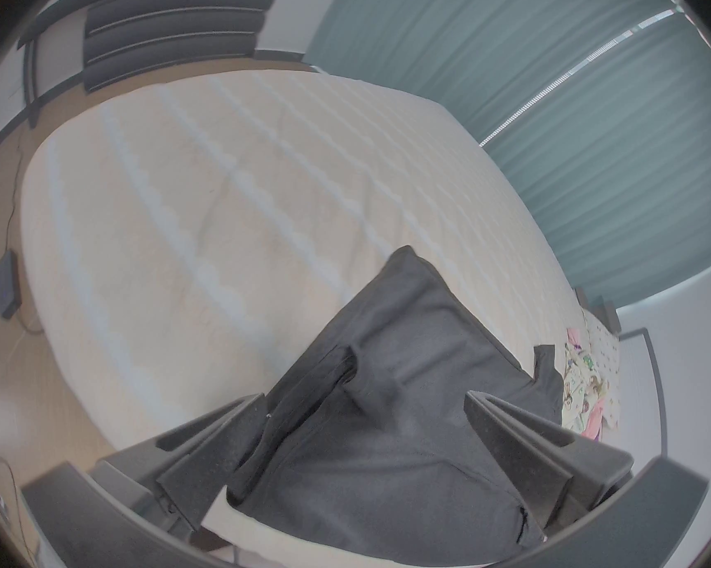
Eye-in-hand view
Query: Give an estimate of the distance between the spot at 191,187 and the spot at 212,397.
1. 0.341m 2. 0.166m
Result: 2
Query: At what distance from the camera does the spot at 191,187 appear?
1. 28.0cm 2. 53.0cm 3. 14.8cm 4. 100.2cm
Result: 3
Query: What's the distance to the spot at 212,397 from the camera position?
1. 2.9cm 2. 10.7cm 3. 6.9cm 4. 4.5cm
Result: 2
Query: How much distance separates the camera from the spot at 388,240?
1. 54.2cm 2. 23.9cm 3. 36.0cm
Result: 2
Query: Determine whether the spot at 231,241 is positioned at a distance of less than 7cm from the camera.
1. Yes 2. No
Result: 2
